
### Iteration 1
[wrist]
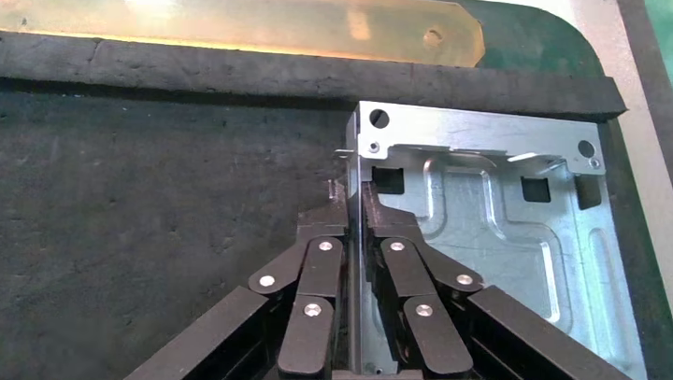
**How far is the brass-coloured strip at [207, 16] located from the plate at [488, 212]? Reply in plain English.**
Straight-line distance, the brass-coloured strip at [207, 16] to the plate at [488, 212]: 14.3 centimetres.


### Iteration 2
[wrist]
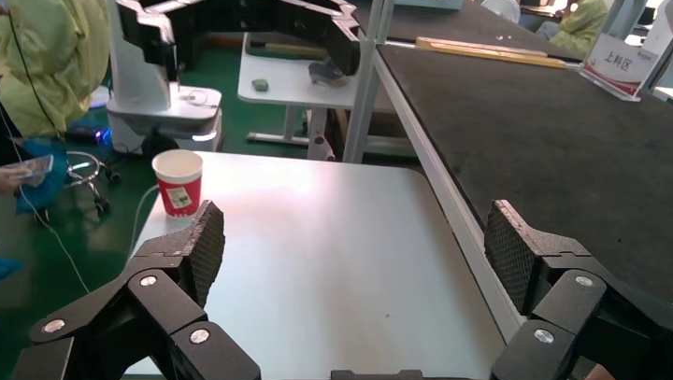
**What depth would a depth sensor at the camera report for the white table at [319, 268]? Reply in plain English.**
The white table at [319, 268] has a depth from the camera of 68.5 centimetres.


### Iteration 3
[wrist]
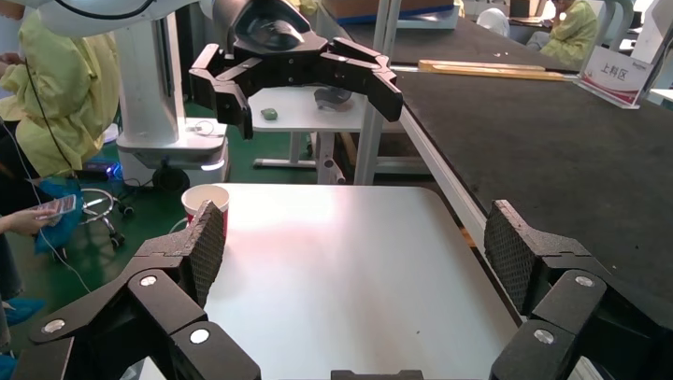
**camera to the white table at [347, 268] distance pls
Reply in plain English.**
Judging by eye, the white table at [347, 268] is 76.0 centimetres from the camera.

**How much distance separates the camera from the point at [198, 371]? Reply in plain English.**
The point at [198, 371] is at a depth of 7.3 centimetres.

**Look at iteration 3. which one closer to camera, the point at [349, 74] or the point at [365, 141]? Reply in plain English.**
From the camera's viewpoint, the closer of the point at [349, 74] and the point at [365, 141] is the point at [349, 74].

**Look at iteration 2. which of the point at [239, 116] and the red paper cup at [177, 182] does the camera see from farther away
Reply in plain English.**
Between the point at [239, 116] and the red paper cup at [177, 182], the more distant from the lens is the point at [239, 116].

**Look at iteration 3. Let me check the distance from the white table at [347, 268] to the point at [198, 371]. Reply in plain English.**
The segment joining the white table at [347, 268] and the point at [198, 371] has a length of 69.8 centimetres.

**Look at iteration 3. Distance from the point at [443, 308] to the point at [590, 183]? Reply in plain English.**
The actual distance between the point at [590, 183] and the point at [443, 308] is close to 32.1 centimetres.

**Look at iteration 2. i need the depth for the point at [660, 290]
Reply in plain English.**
The distance from the camera to the point at [660, 290] is 45.2 centimetres.

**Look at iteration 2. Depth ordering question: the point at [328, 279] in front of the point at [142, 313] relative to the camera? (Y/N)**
N

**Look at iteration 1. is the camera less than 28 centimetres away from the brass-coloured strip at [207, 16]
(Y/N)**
Y

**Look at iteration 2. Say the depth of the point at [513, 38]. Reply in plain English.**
Judging by eye, the point at [513, 38] is 144.1 centimetres from the camera.

